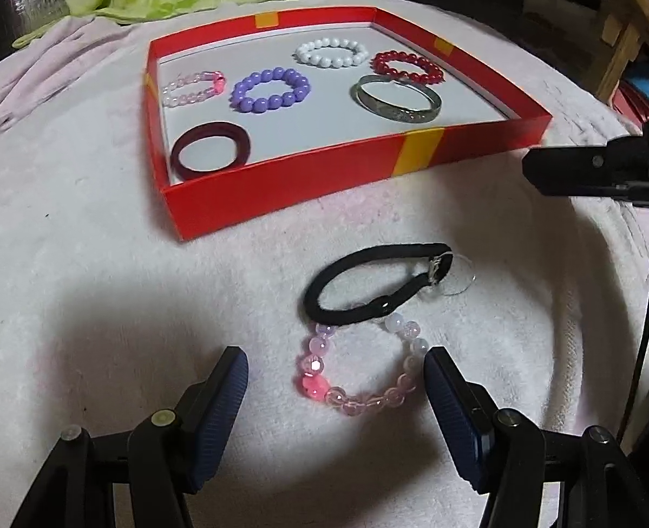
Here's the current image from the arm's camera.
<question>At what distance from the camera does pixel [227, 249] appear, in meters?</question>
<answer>0.15</answer>
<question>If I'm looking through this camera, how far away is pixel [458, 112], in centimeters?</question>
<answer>22</answer>
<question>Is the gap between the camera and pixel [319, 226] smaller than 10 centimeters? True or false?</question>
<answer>False</answer>
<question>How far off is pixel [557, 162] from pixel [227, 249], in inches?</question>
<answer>6</answer>
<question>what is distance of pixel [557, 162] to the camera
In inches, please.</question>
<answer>5</answer>
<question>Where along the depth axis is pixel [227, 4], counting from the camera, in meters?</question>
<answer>0.45</answer>
